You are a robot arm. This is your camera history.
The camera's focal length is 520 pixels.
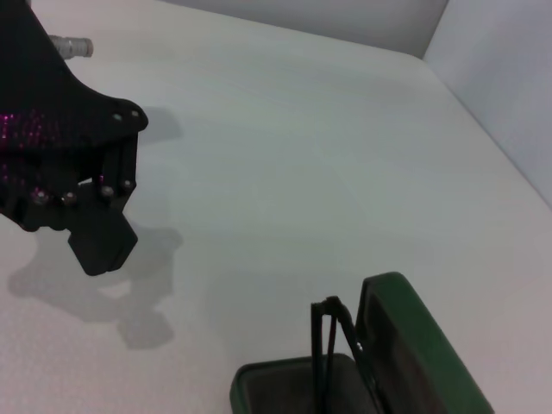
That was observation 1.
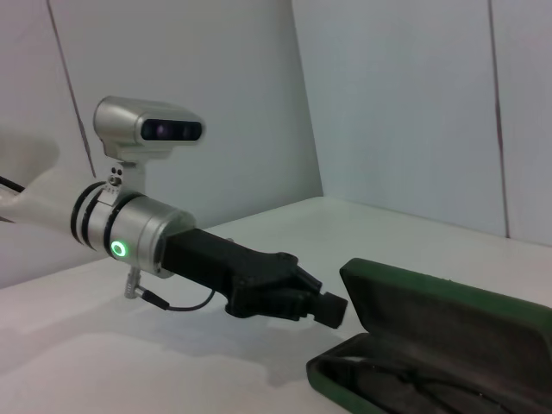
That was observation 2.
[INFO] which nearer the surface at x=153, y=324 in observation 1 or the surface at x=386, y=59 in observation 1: The surface at x=153, y=324 in observation 1.
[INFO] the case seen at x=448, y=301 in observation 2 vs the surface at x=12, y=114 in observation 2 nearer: The case seen at x=448, y=301 in observation 2.
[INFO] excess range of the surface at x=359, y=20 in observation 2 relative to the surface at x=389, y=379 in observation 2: 33.5 cm.
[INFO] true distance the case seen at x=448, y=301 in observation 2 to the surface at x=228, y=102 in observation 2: 58.6 cm.
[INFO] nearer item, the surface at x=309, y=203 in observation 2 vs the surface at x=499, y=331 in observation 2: The surface at x=499, y=331 in observation 2.
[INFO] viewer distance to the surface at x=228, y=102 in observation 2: 83.0 cm.
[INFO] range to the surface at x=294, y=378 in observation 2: 40.7 cm.
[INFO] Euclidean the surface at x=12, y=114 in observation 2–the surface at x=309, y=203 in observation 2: 46.9 cm.
